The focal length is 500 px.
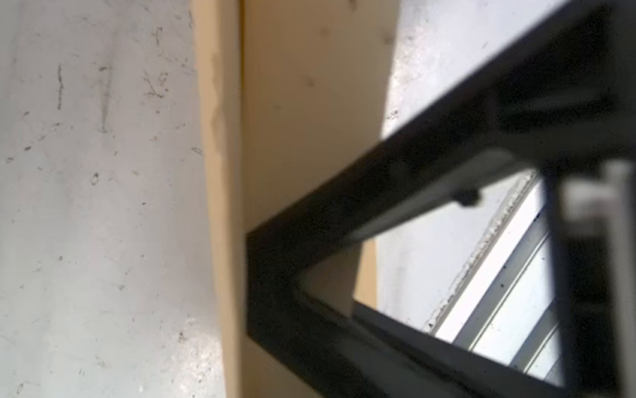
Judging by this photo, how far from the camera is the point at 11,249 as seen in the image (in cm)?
15.4

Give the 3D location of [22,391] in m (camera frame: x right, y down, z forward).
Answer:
(-0.104, 0.063, 0.164)

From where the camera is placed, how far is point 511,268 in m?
0.227

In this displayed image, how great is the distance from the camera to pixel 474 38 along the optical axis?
0.200 metres

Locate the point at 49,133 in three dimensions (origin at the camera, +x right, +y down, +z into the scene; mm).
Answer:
(-88, -20, 151)

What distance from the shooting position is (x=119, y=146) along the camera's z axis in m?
0.160

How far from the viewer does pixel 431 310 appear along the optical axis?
217mm

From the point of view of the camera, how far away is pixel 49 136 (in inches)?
5.94

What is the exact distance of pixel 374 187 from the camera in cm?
8.1

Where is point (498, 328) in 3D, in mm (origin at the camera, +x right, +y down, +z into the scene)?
(71, 49, 231)

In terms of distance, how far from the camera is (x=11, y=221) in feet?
0.498

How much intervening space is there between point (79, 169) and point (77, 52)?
3.6 cm

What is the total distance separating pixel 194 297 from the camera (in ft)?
0.594
